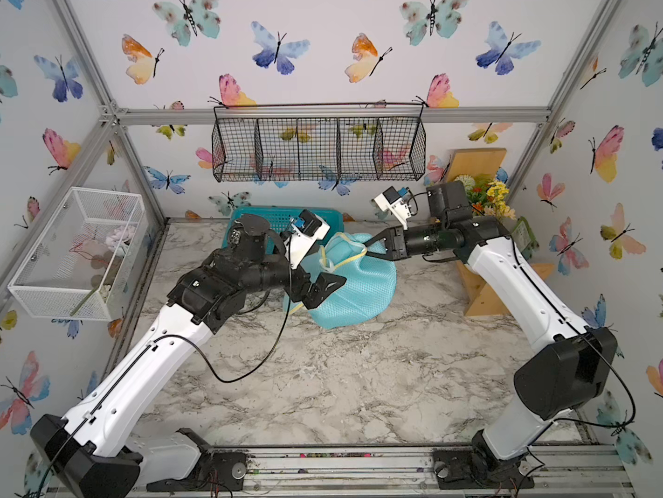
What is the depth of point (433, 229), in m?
0.681
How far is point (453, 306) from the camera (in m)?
1.018
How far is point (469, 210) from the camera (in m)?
0.640
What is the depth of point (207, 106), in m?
0.952
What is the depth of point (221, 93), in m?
0.935
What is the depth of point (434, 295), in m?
1.045
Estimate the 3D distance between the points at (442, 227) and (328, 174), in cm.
52.7
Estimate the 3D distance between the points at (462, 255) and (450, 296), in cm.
48.8
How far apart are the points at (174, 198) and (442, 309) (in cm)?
93.6
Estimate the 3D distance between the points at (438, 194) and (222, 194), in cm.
76.7
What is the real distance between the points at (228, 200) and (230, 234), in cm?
76.3
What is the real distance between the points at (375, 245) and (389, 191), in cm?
11.3
